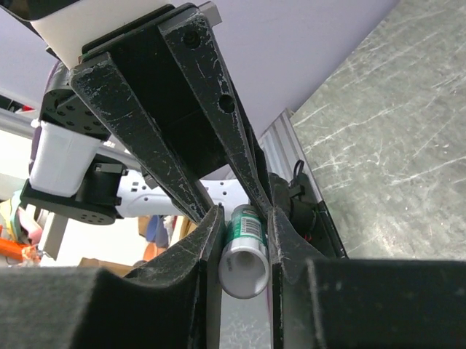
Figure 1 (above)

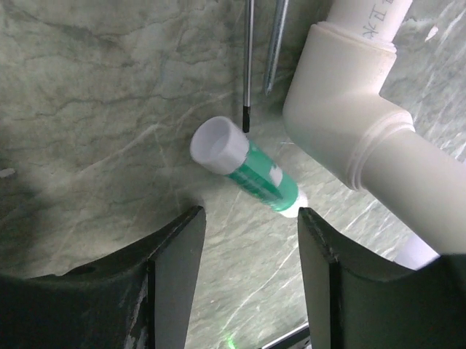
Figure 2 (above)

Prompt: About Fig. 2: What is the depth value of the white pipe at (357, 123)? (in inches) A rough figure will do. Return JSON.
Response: {"result_in": 4}

